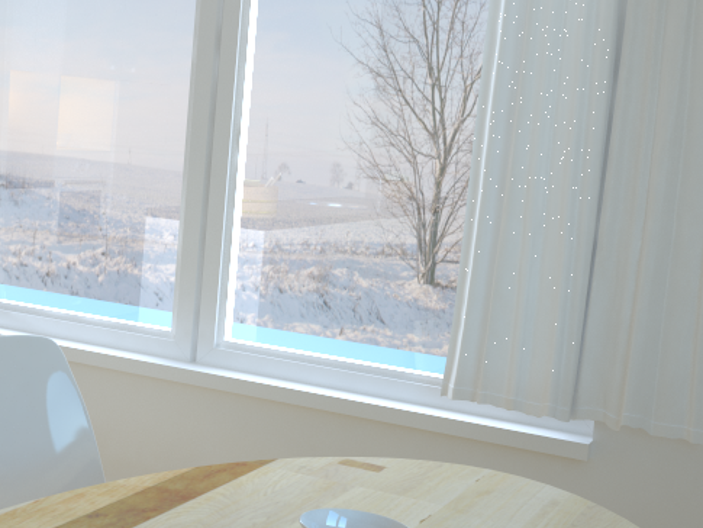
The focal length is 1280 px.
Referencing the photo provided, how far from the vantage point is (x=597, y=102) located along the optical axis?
3.65 meters

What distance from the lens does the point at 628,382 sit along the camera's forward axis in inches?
144

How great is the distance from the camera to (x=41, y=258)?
4.64 meters

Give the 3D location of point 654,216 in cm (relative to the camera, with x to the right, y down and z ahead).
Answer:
(82, -13, 362)

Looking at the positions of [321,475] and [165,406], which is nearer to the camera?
[321,475]

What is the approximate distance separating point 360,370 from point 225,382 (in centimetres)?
45

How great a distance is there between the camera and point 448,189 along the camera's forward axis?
4037 millimetres

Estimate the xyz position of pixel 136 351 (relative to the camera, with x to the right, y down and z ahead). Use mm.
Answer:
(-753, 309, 4470)

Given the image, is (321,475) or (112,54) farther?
(112,54)

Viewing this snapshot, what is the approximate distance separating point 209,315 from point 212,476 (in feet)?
6.44

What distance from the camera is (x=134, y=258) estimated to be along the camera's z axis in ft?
14.7

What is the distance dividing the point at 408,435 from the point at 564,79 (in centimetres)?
119

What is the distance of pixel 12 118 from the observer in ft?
15.2

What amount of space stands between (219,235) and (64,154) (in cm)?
71

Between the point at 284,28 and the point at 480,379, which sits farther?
the point at 284,28

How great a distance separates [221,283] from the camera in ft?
14.3

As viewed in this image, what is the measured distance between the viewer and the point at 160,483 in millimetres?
2331

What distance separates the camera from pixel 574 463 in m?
3.86

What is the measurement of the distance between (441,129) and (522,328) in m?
0.69

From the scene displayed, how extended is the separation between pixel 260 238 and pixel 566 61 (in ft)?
3.91

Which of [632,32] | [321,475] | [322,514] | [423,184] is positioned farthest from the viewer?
[423,184]

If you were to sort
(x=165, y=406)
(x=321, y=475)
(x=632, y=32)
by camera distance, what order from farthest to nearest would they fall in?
(x=165, y=406) > (x=632, y=32) > (x=321, y=475)

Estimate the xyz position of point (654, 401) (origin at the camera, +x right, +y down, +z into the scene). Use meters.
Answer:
(0.83, 0.38, 3.67)
